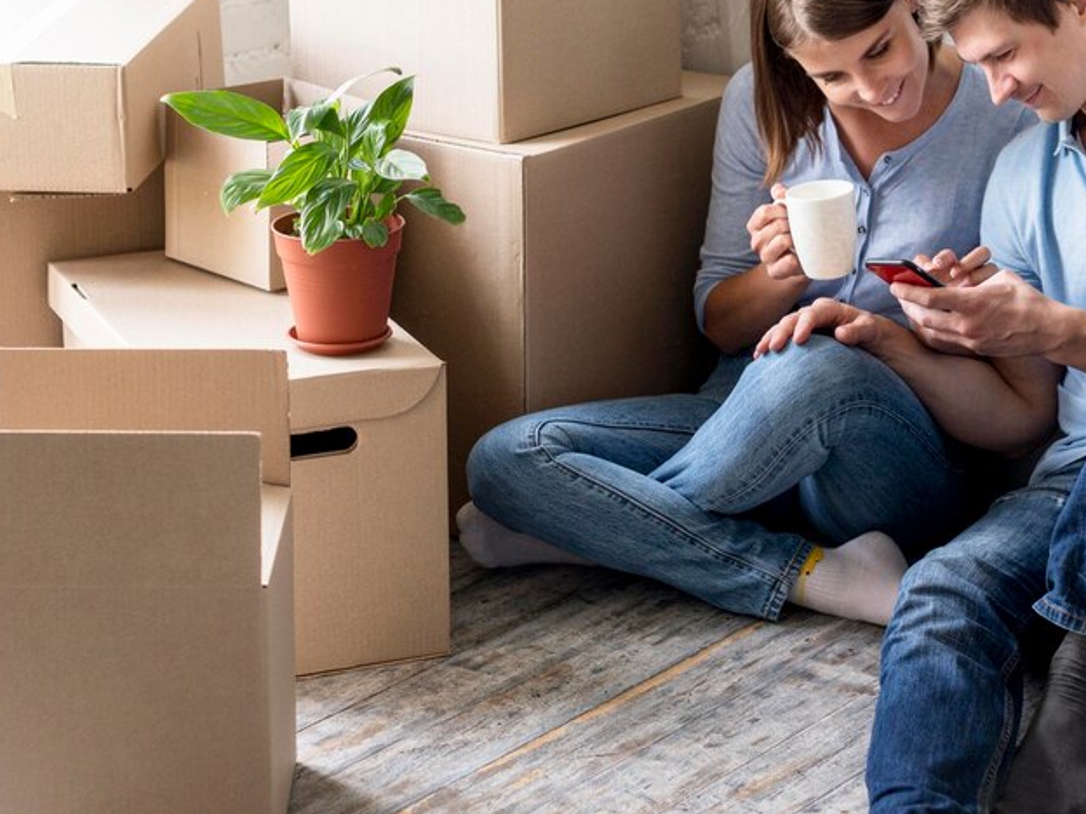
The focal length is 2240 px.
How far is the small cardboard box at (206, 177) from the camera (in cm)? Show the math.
Opposite edges: (259, 81), (255, 289)
Physical size ≈ 25.2 cm
Size in the image = √((259 - 255)² + (289 - 81)²) = 208 px
Depth = focal length × physical size / size in the image = 2240 × 25.2 / 208 = 271.4 cm
